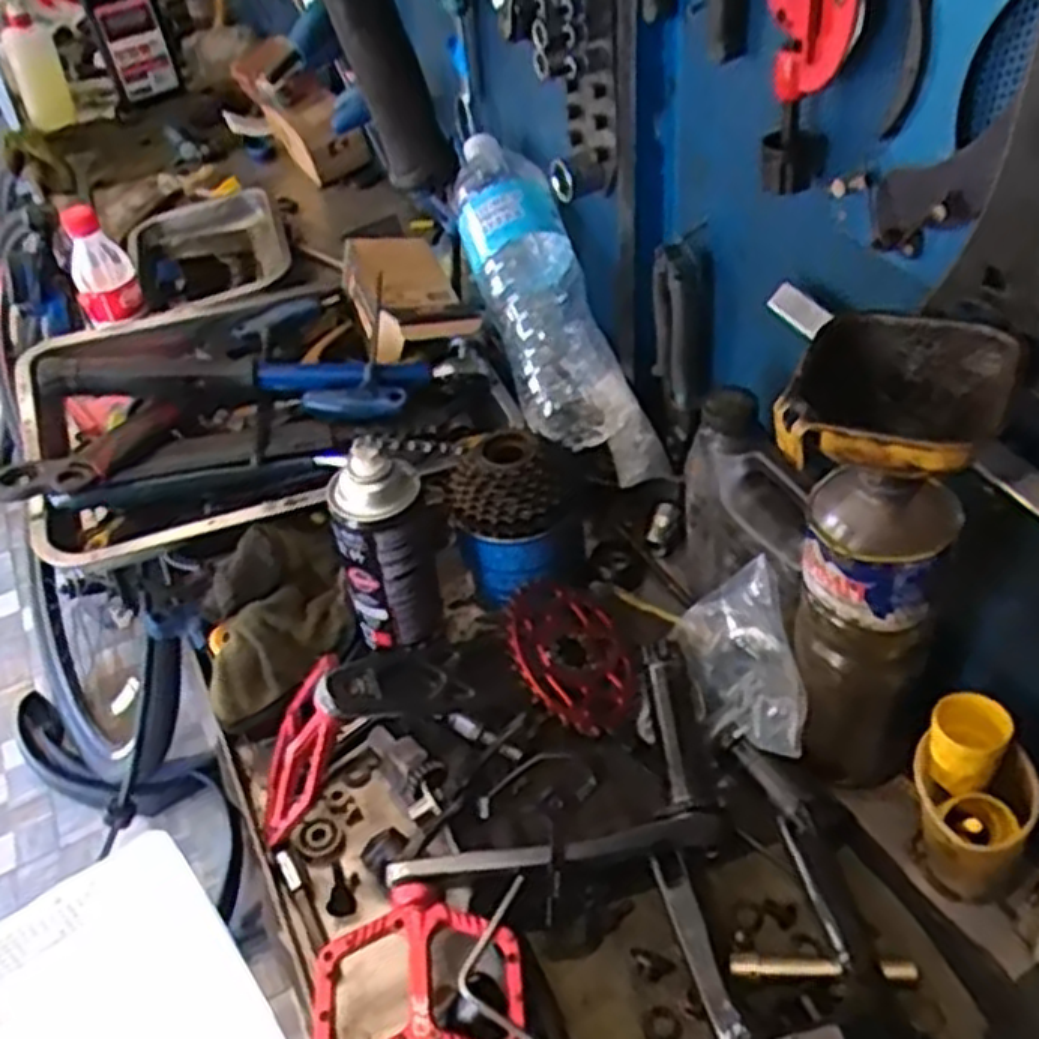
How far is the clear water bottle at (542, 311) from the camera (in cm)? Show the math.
Opposite edges: (474, 134), (596, 447)
Actual span ≈ 29.1 cm
Span in pixels = √((596 - 474)² + (447 - 134)²) = 336 px
Focal length ≈ 1000 px
Distance from the camera = focal length × actual span / span in pixels = 1000 × 29.1 / 336 = 86.6 cm
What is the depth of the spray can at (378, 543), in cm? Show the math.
Opposite edges: (360, 437), (414, 647)
Actual span ≈ 15.0 cm
Span in pixels = √((414 - 360)² + (647 - 437)²) = 217 px
Distance from the camera = focal length × actual span / span in pixels = 1000 × 15.0 / 217 = 69.1 cm
